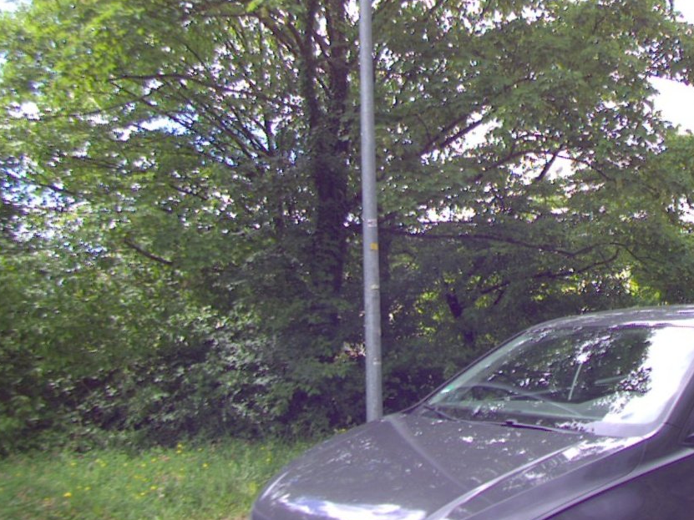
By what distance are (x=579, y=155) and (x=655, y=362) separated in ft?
17.0

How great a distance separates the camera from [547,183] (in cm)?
1463

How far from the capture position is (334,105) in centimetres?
1214

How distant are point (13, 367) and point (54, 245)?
1.59 meters

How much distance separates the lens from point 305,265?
1088 centimetres

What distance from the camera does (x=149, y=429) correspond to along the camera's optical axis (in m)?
11.4

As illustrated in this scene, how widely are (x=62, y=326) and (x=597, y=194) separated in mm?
7233

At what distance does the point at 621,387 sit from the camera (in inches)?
182

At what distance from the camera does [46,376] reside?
10.1 m

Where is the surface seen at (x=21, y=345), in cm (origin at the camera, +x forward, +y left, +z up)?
(940, 345, -90)

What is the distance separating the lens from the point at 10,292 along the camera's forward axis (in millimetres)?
9289

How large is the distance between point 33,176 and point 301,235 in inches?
254

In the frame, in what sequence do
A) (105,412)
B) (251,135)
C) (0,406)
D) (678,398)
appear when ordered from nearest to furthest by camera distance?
(678,398) < (0,406) < (105,412) < (251,135)

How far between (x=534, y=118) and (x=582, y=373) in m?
3.90

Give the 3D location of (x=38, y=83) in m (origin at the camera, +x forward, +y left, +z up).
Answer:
(9.91, 3.41, 1.91)

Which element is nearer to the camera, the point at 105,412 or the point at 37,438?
the point at 37,438

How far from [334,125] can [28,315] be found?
4823 millimetres

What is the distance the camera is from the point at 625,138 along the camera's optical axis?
8261 millimetres

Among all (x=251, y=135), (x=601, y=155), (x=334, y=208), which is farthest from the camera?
(x=251, y=135)

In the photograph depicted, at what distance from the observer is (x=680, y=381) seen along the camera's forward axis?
5.14 meters

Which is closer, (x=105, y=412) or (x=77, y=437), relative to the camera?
(x=77, y=437)

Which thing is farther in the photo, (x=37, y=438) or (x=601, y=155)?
(x=37, y=438)

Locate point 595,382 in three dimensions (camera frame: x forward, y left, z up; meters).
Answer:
(4.67, -1.45, -0.69)
